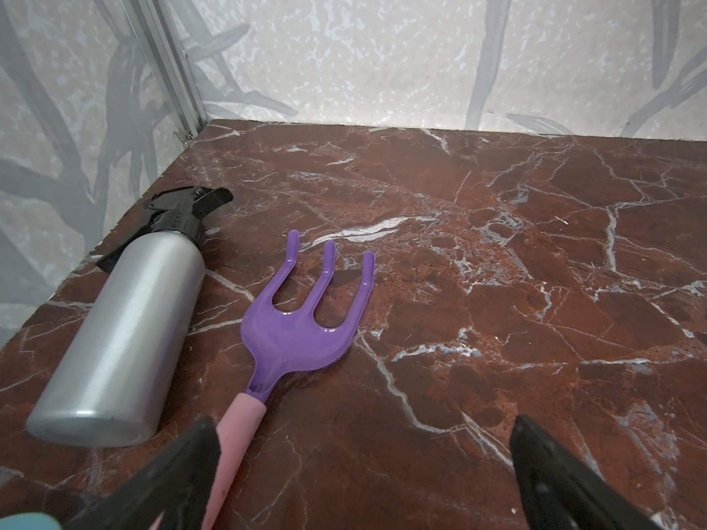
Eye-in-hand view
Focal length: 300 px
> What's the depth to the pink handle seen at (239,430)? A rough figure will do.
About 6 inches.
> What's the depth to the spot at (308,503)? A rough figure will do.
About 6 inches.
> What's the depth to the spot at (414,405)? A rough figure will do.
About 7 inches.
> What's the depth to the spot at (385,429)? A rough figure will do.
About 6 inches.
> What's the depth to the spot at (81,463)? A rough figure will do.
About 6 inches.
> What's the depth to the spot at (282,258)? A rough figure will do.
About 9 inches.
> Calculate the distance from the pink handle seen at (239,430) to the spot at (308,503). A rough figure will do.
About 2 inches.
